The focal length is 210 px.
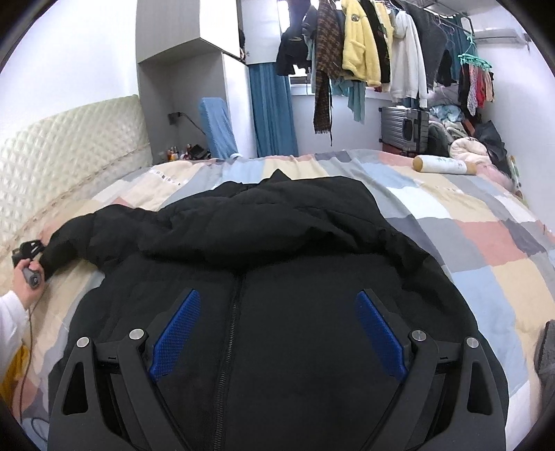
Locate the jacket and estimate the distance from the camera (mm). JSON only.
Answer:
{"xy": [278, 278], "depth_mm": 264}

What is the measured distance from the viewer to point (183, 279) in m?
0.271

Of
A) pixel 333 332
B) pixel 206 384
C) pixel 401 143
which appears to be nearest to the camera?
pixel 206 384

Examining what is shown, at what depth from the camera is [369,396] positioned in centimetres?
12.6

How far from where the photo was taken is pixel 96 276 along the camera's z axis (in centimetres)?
31.5

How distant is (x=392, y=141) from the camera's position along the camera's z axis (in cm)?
168.0

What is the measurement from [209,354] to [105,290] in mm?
236

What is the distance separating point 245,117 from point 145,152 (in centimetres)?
92.1

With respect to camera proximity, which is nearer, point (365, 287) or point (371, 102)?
point (365, 287)

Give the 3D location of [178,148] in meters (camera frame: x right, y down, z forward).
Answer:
(-0.713, -0.607, 1.368)

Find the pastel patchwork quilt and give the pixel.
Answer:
(468, 243)

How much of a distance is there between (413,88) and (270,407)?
1.577 metres

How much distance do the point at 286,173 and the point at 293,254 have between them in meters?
0.480

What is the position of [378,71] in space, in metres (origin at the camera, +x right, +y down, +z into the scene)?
(0.574, -0.891, 0.840)

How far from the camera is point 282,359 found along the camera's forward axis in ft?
0.548

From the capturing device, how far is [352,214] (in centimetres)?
28.3

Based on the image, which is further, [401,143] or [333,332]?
[401,143]

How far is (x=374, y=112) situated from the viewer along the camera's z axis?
1.817m

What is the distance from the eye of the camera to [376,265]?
0.876 feet
